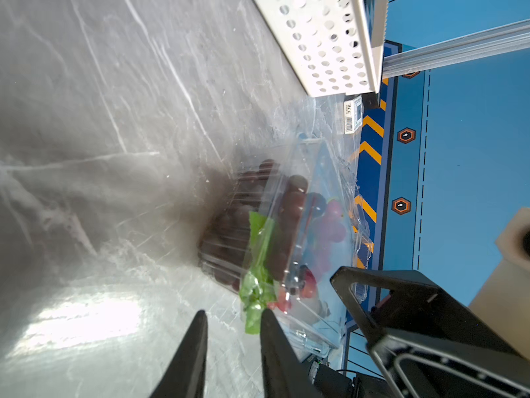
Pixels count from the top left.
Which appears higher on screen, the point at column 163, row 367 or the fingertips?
the fingertips
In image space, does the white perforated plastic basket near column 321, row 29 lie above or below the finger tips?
above
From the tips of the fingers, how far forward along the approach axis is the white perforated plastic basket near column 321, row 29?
roughly 18.3 cm
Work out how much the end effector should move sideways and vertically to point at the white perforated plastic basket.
7.8 cm to the right and 12.3 cm up
